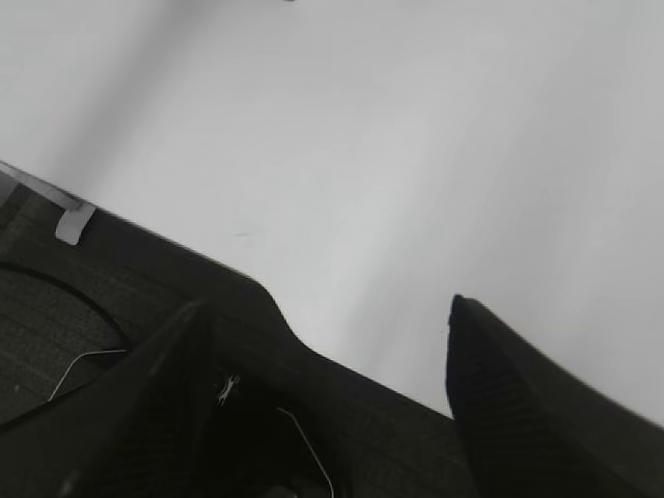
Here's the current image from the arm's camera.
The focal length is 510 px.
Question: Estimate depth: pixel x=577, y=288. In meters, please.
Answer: approximately 0.31 m

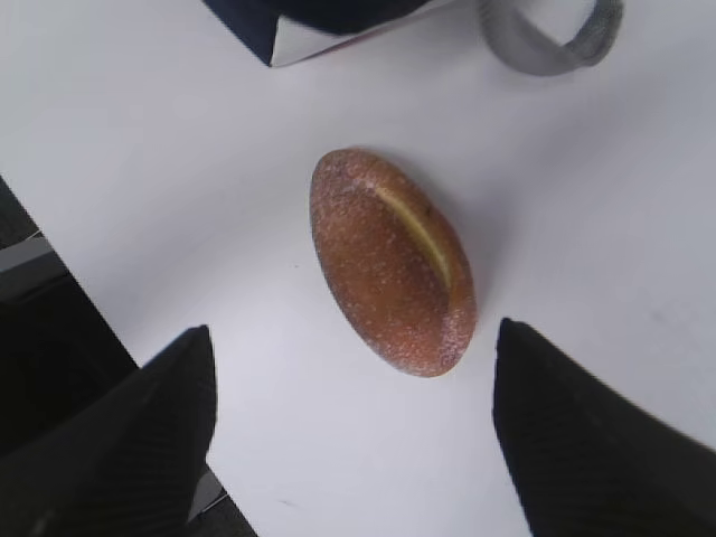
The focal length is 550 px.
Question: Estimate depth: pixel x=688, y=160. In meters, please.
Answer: approximately 0.29 m

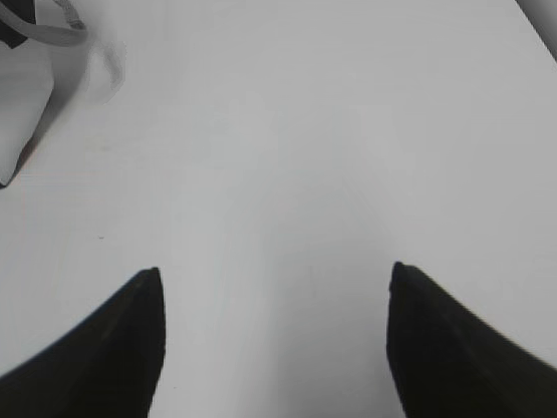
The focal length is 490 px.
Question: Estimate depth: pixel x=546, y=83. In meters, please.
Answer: approximately 0.45 m

